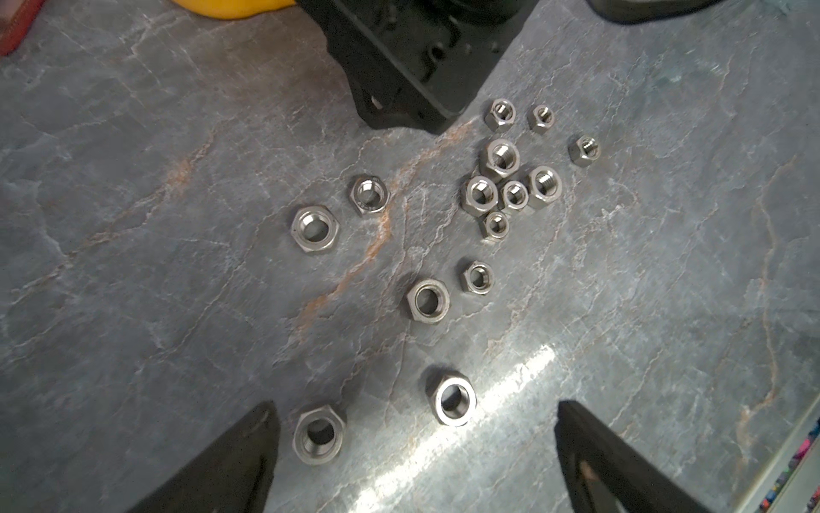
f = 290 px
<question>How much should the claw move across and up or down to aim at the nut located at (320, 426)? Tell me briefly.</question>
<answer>Move 49 mm left and 56 mm down to align with the nut located at (320, 426).</answer>
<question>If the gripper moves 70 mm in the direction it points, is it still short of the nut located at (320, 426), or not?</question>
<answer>No.</answer>
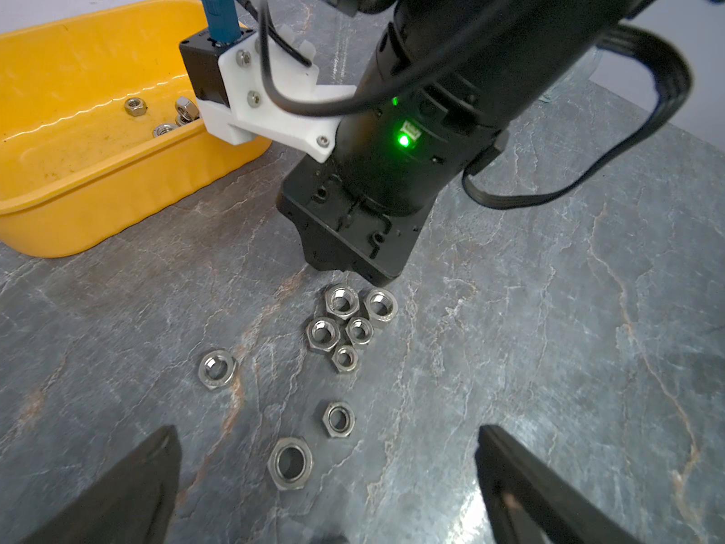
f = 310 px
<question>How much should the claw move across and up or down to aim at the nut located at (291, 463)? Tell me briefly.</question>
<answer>Move 19 mm left and 86 mm down to align with the nut located at (291, 463).</answer>
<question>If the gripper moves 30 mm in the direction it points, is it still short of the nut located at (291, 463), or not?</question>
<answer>Yes.</answer>
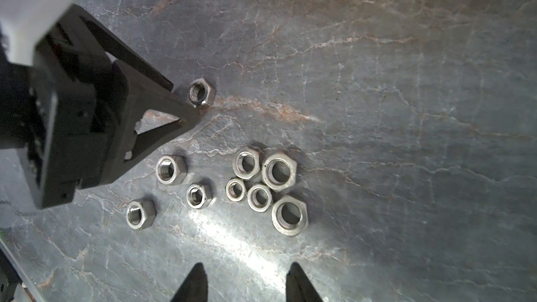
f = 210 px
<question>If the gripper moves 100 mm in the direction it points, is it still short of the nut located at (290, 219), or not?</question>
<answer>No.</answer>
